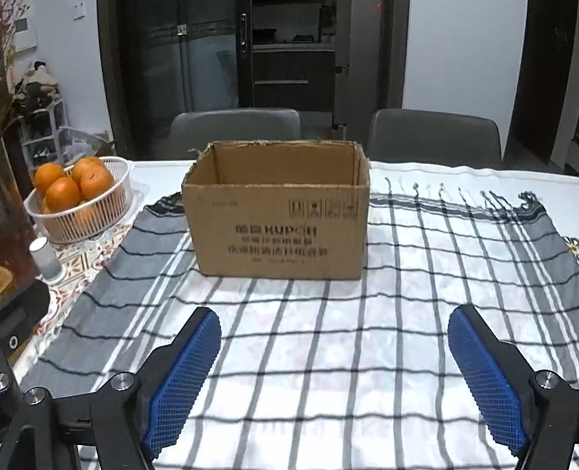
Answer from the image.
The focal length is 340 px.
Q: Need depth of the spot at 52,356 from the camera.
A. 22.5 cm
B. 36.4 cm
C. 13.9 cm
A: B
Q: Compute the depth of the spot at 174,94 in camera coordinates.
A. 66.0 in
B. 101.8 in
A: A
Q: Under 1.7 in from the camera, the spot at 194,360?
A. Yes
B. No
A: B
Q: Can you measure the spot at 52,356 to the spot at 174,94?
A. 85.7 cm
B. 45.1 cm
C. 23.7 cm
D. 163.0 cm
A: D
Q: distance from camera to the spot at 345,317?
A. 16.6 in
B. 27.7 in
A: A
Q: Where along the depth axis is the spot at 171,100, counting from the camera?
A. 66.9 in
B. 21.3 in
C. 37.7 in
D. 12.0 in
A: A
